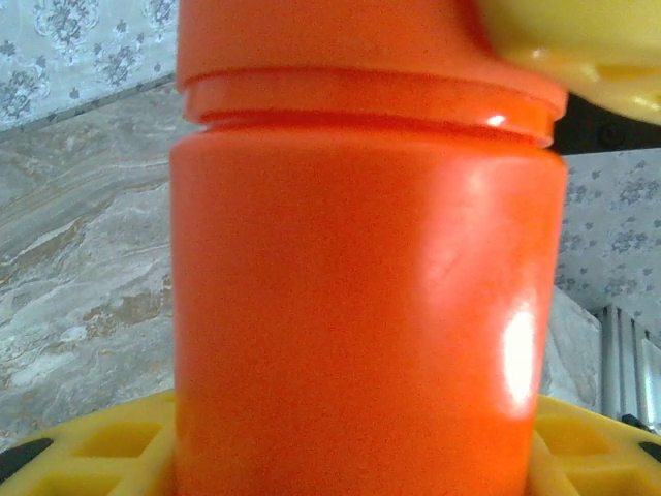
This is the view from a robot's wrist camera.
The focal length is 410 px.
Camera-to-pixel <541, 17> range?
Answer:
37 millimetres.
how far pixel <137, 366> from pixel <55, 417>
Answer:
61 millimetres.
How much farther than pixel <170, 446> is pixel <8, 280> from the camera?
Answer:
254 millimetres.
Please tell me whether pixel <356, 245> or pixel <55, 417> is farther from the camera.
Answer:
Pixel <55, 417>.
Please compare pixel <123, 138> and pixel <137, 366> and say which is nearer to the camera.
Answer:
Pixel <137, 366>.
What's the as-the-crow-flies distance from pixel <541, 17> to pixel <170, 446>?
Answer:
72 millimetres.
